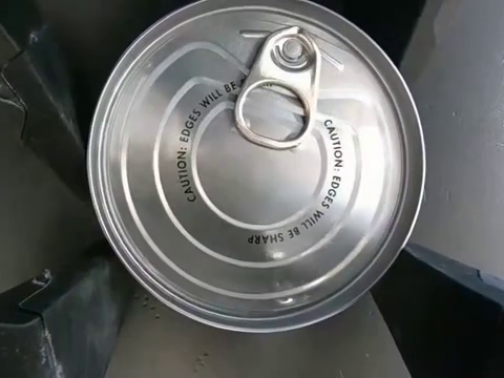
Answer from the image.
Estimate the distance between the camera and the silver pull-tab lid at 286,66. Give it in metres. Answer in JSON. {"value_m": 0.085}
How far from the camera would you say the tin is (metres)? Answer in JSON. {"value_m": 0.085}
Estimate the real-world distance between the silver pull-tab lid at 286,66 and the tin at 255,164. Give it in metres. Answer in JSON. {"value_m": 0.026}
narrower than 0.044 m, the silver pull-tab lid at 286,66? Answer in JSON. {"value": true}
Check the length of the silver pull-tab lid at 286,66. Give it in metres. Answer in JSON. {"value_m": 0.030}
